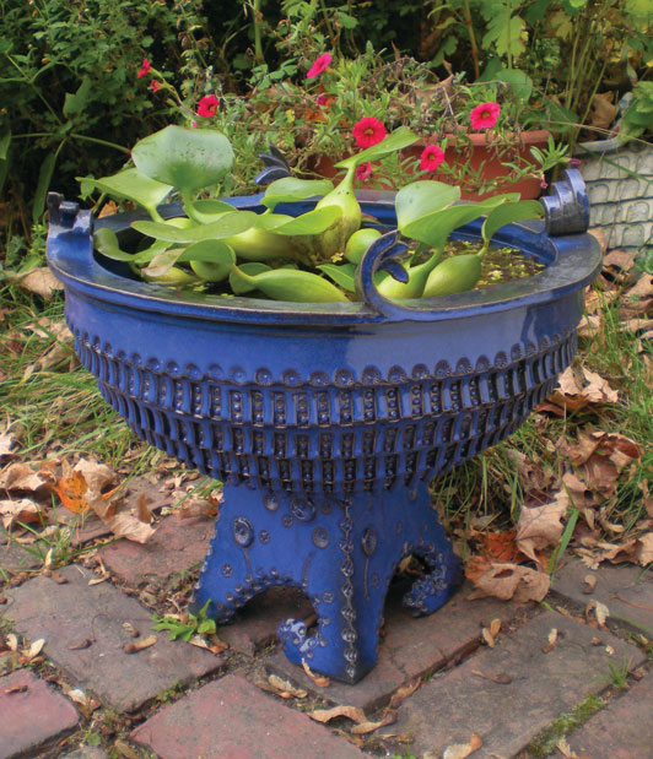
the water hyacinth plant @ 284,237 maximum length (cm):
34.4
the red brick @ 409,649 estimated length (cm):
20.7
